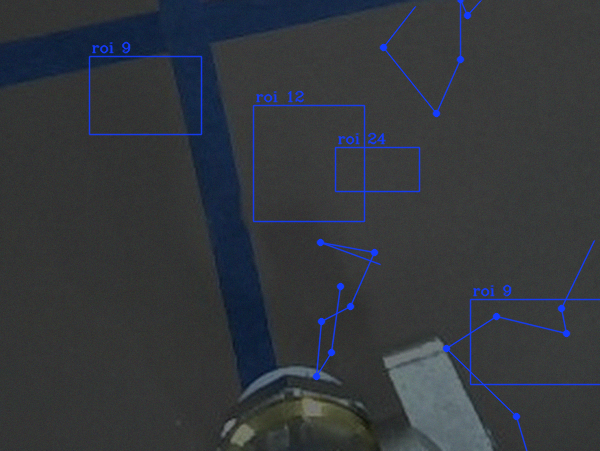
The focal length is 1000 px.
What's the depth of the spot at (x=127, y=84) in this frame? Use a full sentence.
In this image, the depth of the spot at (x=127, y=84) is roughly 24.3 centimeters.
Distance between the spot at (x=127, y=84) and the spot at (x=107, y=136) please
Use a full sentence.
The 3D distance between the spot at (x=127, y=84) and the spot at (x=107, y=136) comes to 1.4 centimeters.
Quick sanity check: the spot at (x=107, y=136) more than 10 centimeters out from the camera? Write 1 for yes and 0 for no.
1
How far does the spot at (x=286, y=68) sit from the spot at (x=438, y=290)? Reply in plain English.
Straight-line distance, the spot at (x=438, y=290) to the spot at (x=286, y=68): 6.7 centimeters.
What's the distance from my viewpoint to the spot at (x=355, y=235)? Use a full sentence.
The spot at (x=355, y=235) sits 25.1 centimeters from the camera.
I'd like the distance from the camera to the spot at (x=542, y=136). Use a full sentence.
From the viewpoint of this photo, the spot at (x=542, y=136) is 24.9 centimeters away.
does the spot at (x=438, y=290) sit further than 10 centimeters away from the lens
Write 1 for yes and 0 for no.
1
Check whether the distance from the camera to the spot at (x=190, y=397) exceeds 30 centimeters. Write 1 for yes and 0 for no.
0
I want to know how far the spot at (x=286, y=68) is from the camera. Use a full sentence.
Along the camera's viewing axis, the spot at (x=286, y=68) is 24.4 centimeters out.
